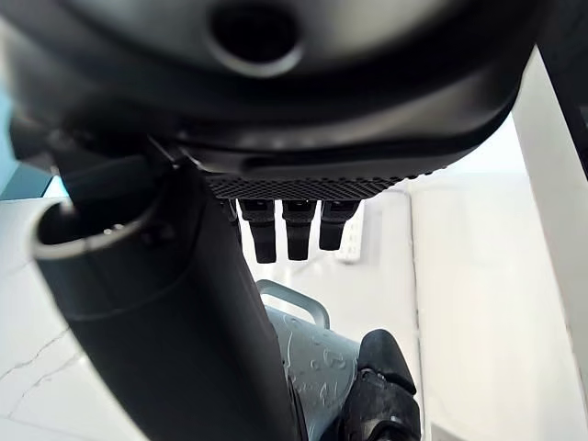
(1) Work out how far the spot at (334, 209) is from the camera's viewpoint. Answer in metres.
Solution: Around 0.151 m
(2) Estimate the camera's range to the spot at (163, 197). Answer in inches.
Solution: Around 2.0 in
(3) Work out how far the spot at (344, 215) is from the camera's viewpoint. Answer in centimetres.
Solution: Around 15.5 cm
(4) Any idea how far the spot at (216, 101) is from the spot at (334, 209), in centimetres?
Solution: Around 11.1 cm
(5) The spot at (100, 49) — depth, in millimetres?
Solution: Around 40 mm
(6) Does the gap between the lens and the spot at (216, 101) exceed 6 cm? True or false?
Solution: False
